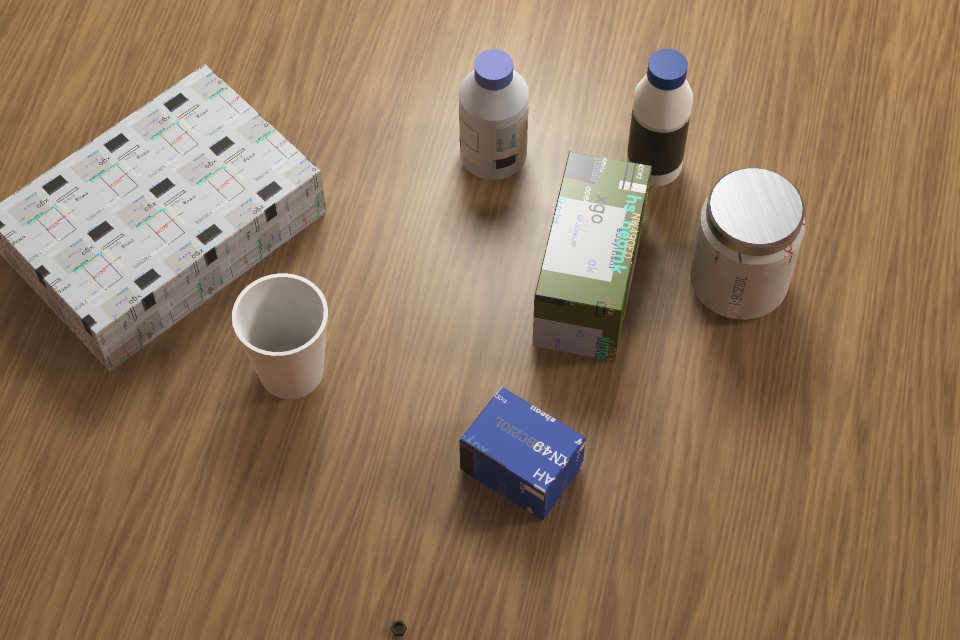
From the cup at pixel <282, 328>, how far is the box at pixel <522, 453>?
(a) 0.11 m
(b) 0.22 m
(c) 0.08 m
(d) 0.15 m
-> b
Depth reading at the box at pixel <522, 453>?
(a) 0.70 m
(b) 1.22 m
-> b
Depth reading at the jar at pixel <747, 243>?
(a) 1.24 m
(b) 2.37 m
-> a
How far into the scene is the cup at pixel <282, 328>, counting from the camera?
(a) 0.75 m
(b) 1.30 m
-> b
